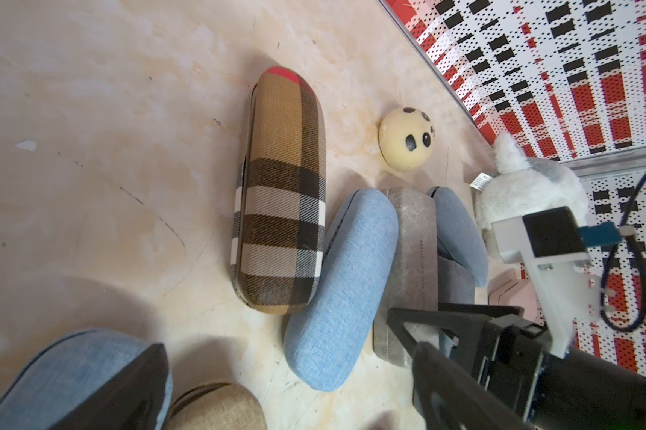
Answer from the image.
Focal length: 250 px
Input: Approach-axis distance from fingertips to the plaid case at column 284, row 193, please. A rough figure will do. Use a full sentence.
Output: The approach-axis offset between the TCP and the plaid case at column 284, row 193 is 0.08 meters.
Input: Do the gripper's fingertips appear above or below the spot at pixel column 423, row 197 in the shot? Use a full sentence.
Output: The gripper's fingertips appear below the spot at pixel column 423, row 197 in the shot.
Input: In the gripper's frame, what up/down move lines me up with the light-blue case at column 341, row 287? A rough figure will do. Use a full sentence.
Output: The gripper's vertical error to the light-blue case at column 341, row 287, expressed in its own frame, is 0.04 meters down.
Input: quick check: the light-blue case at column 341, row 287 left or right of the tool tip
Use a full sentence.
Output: Relative to my fingers, the light-blue case at column 341, row 287 is on my right.
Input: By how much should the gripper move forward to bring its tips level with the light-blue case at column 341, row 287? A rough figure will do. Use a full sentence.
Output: The along-axis distance from the fingertips to the light-blue case at column 341, row 287 works out to 0.08 meters.
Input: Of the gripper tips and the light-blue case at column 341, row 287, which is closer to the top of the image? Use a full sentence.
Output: The light-blue case at column 341, row 287 is nearer the top of the image than the gripper tips.
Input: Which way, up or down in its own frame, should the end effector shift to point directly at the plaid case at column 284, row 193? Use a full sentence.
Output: In the gripper frame, the vertical direction toward the plaid case at column 284, row 193 is up.
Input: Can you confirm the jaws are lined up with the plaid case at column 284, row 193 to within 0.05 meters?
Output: Yes
